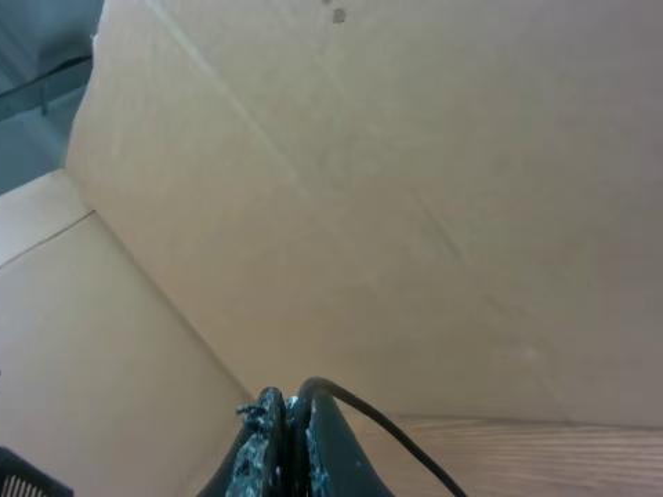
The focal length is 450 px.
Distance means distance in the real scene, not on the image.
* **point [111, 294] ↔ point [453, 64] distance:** 96.5 cm
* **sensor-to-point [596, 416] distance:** 49.7 cm
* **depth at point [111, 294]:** 104.5 cm
